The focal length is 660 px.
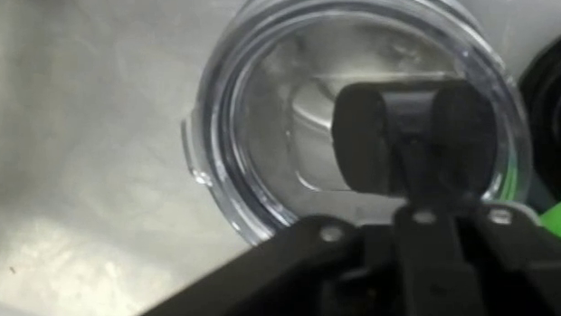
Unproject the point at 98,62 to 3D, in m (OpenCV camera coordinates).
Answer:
(-0.083, -0.044, 0.304)

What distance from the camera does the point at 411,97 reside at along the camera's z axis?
171 mm

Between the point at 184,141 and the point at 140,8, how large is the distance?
2.56 inches

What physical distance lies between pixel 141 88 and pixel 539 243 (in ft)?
0.735

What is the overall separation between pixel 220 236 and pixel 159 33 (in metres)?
0.106

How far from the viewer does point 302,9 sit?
179mm

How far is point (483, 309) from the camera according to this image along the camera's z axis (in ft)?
0.309

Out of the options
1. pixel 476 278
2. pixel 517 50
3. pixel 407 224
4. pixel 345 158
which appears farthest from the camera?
pixel 517 50

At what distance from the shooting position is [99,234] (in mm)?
345

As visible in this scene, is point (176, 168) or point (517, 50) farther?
point (176, 168)

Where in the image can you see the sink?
(109, 51)

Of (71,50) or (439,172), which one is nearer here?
(439,172)

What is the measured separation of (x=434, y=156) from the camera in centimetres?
15.8

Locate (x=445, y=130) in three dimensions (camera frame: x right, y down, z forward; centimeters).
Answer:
(4.2, -0.7, 16.9)

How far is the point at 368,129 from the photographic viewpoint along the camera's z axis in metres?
0.177

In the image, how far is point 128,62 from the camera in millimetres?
302

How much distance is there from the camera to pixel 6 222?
34.1 centimetres

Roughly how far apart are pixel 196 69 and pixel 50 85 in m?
0.069
